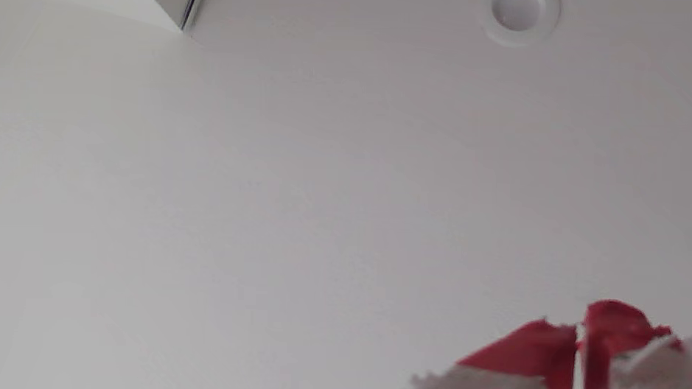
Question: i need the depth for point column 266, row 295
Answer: 77.2 cm.

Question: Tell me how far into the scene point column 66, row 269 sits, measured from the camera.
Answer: Estimated at 80.8 cm.

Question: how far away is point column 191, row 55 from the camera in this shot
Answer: Estimated at 81.8 cm.

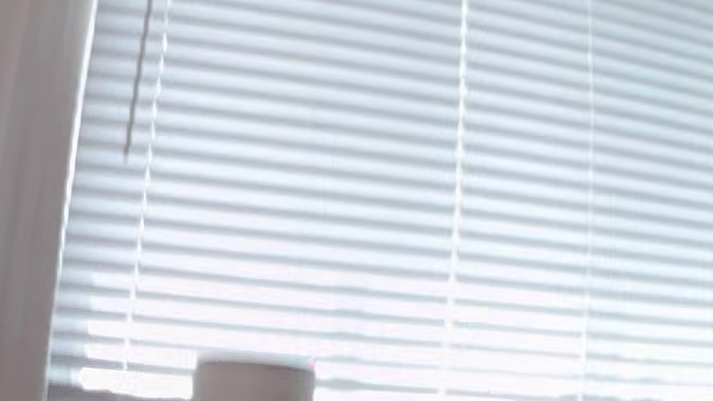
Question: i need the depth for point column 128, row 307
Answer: 180.6 cm.

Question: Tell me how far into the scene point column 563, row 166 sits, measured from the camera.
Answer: Estimated at 209.1 cm.

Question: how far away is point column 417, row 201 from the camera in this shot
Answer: Estimated at 199.0 cm.

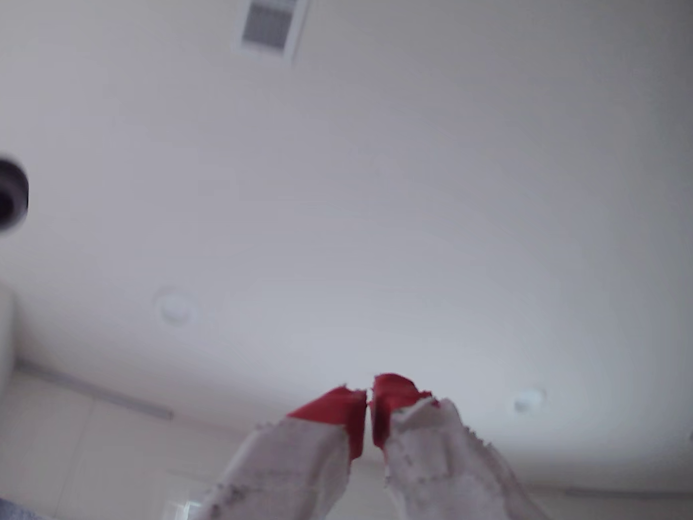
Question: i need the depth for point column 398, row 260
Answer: 178.7 cm.

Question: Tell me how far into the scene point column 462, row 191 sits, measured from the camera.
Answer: Estimated at 166.5 cm.

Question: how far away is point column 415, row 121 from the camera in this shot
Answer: Estimated at 156.9 cm.

